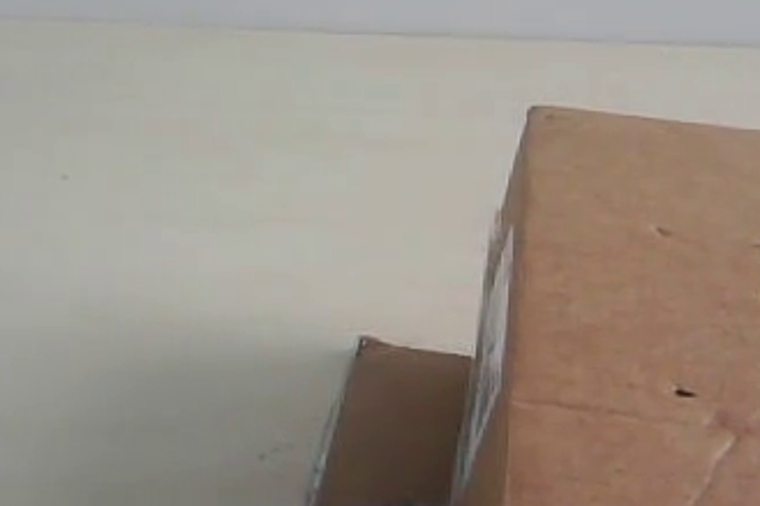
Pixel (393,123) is 0.00 m above the work surface.
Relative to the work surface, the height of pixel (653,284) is 0.11 m.
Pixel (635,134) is 0.11 m above the work surface.
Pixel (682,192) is 0.11 m above the work surface.
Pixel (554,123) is 0.11 m above the work surface.
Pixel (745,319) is 0.11 m above the work surface.
